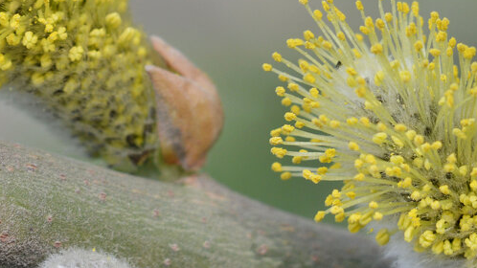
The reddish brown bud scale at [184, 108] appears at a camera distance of 10 centimetres.
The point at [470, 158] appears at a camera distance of 9 centimetres.
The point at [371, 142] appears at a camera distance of 9 centimetres.
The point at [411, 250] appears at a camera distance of 9 centimetres.
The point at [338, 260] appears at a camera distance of 10 centimetres.
